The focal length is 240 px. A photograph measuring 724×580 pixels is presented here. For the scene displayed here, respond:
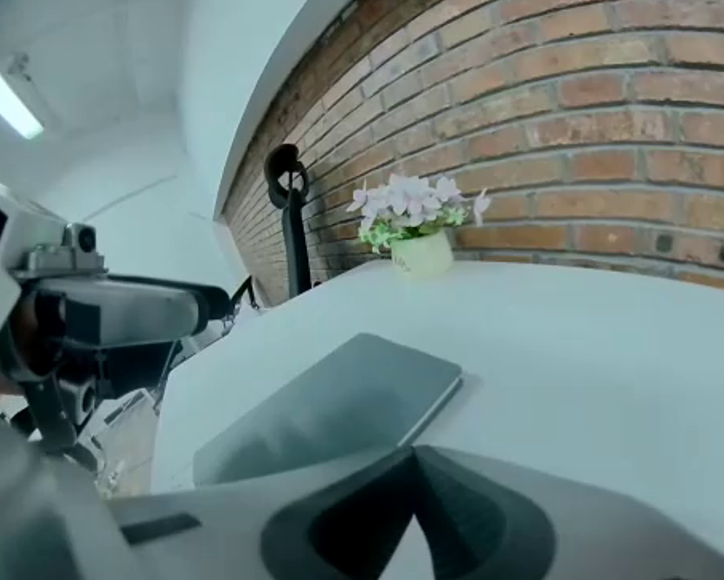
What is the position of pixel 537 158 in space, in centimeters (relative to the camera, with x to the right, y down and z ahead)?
(28.5, -24.0, 32.4)

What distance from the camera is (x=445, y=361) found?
0.673 ft

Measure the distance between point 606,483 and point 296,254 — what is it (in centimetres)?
70.2

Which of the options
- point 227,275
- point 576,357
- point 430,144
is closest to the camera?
point 576,357

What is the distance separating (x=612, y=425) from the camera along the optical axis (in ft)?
0.278

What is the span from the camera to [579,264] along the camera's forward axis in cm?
32.4

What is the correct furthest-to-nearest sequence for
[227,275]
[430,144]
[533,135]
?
[227,275] > [430,144] > [533,135]

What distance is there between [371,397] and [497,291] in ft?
0.768

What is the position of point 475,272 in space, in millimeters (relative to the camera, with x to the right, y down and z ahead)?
(201, -36, 399)

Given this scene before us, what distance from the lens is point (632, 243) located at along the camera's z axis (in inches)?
9.31

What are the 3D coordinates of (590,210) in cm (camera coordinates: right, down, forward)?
(36.2, -15.0, 28.1)

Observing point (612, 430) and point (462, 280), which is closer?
point (612, 430)

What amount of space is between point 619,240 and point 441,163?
37.9 cm

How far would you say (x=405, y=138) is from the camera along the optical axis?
1.736 ft

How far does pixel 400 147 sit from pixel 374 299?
1.291 ft

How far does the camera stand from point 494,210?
0.429 meters

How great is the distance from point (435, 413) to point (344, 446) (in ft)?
0.240

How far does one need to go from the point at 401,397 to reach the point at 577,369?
5.95 inches

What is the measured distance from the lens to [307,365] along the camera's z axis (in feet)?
0.953

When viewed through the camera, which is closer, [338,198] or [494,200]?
[494,200]

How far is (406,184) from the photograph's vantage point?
1.253ft

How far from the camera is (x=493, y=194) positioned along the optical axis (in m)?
0.419

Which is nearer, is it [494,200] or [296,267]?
[494,200]
